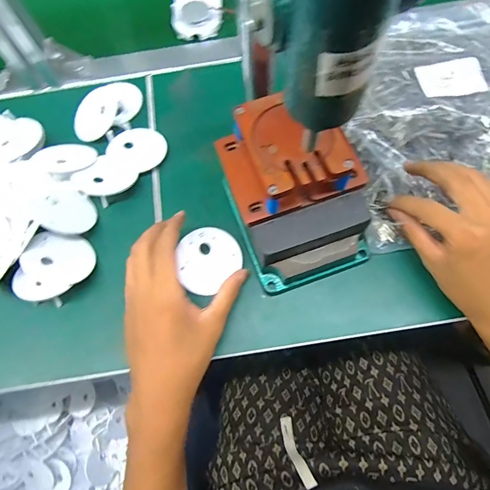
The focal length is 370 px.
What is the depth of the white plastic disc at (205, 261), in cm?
34.9
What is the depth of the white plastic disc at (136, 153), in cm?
40.8
